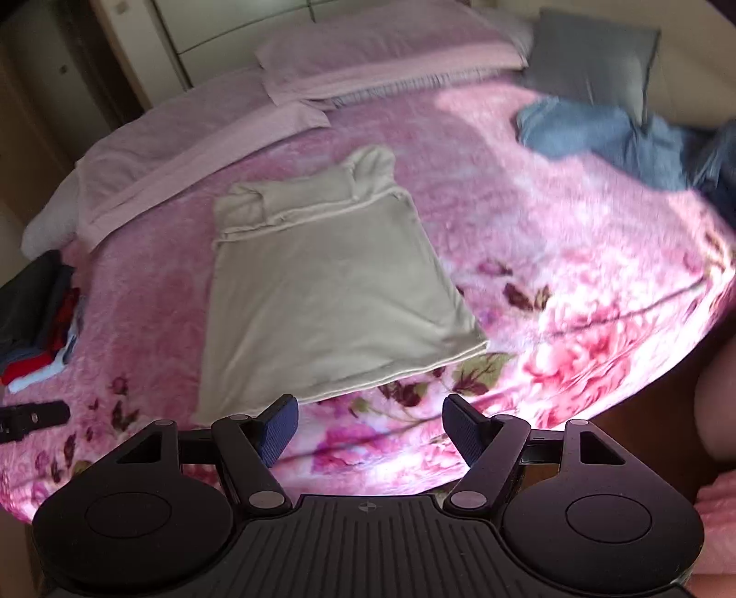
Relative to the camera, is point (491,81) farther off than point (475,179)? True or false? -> true
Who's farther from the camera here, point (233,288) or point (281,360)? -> point (233,288)
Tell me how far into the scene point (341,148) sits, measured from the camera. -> approximately 70.9 cm
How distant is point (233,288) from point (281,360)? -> approximately 17.4 cm
